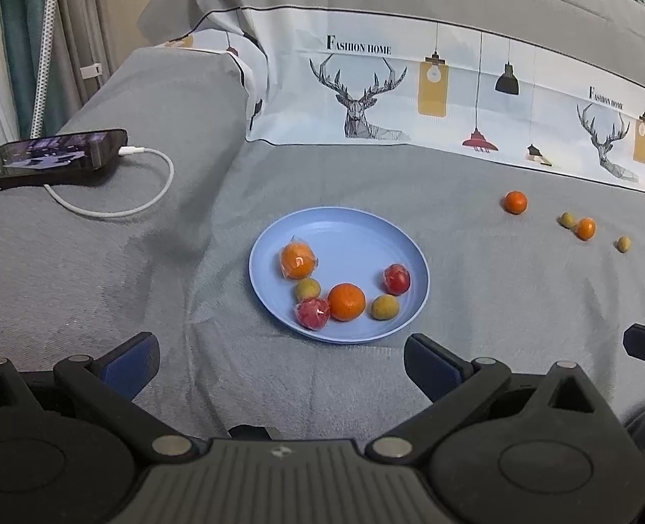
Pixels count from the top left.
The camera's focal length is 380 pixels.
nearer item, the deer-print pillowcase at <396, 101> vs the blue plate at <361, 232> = The blue plate
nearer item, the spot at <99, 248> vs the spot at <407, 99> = The spot at <99, 248>
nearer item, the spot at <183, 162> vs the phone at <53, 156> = The phone at <53, 156>
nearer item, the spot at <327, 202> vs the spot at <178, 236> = The spot at <178, 236>
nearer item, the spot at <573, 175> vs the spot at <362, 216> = The spot at <362, 216>
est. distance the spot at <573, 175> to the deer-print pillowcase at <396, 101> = 408 millimetres
